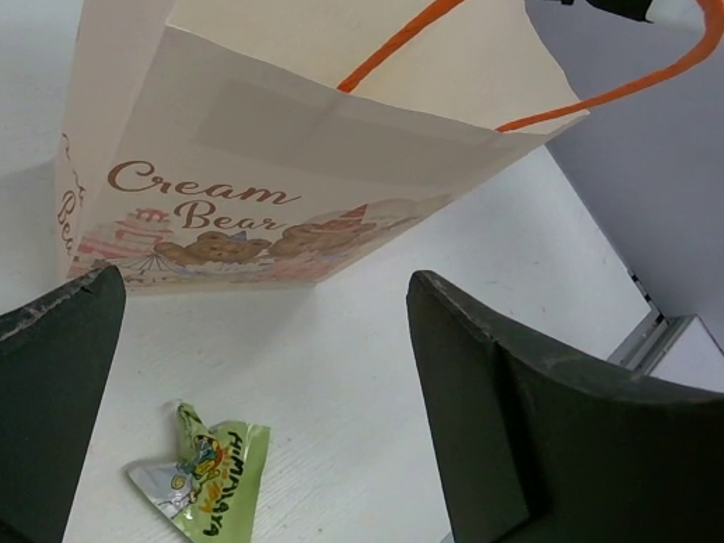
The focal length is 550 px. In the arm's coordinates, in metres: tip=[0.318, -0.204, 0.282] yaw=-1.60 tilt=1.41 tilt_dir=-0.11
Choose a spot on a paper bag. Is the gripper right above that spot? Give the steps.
Paper bag: pixel (307, 116)
Where the gripper would land: (90, 420)
Error right in the image ≈ 0.020 m
Error up in the image ≈ 0.072 m
Image right, in the arm's axes = (cos(yaw), sin(yaw)) = (cos(-1.60), sin(-1.60)) = (-0.029, -1.000)
Image up, in the arm's axes = (-sin(yaw), cos(yaw)) = (1.000, -0.029)
Move = error right · image right + error up · image up = 0.020 · (-0.029, -1.000) + 0.072 · (1.000, -0.029) = (0.071, -0.022) m
New position = tip + move = (0.318, -0.204) + (0.071, -0.022) = (0.389, -0.226) m
Distance to move = √(0.071² + (-0.022)²) = 0.074 m
Lined up (within 0.02 m)? 0.074 ≥ 0.02, so no
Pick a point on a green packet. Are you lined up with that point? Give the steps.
Green packet: pixel (212, 494)
Where the gripper would land: (90, 420)
Error right in the image ≈ 0.081 m
Error up in the image ≈ -0.042 m
Image right, in the arm's axes = (cos(yaw), sin(yaw)) = (cos(-1.60), sin(-1.60)) = (-0.029, -1.000)
Image up, in the arm's axes = (-sin(yaw), cos(yaw)) = (1.000, -0.029)
Move = error right · image right + error up · image up = 0.081 · (-0.029, -1.000) + (-0.042) · (1.000, -0.029) = (-0.044, -0.080) m
New position = tip + move = (0.318, -0.204) + (-0.044, -0.080) = (0.274, -0.284) m
Distance to move = √((-0.044)² + (-0.080)²) = 0.091 m
Lined up (within 0.02 m)? 0.091 ≥ 0.02, so no
